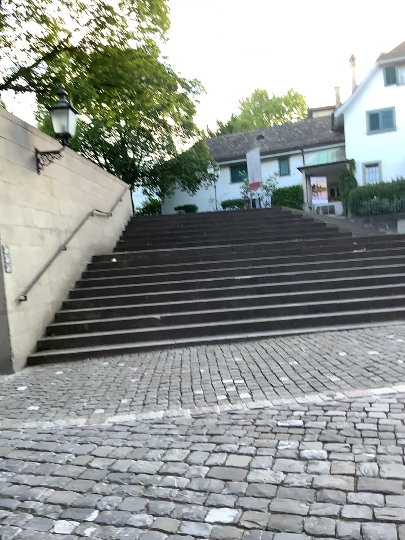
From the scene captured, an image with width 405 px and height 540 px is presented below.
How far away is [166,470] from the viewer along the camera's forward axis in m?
2.75

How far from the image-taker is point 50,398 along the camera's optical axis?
438 centimetres

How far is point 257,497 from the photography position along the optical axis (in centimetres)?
236

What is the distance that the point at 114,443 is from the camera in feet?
10.6

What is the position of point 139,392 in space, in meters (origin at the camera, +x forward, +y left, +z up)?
(4.37, 0.61, -1.25)

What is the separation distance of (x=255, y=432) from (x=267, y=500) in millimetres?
870

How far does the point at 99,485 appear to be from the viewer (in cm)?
265

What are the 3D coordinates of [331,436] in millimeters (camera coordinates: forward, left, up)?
(3018, -869, -1157)

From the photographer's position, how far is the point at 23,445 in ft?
10.9

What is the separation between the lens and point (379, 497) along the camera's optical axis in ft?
7.38

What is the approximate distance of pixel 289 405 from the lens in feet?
12.1

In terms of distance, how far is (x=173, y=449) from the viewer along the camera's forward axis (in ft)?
10.00

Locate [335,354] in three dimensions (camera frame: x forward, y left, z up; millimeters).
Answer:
(4977, -1480, -998)

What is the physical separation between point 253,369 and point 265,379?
380mm
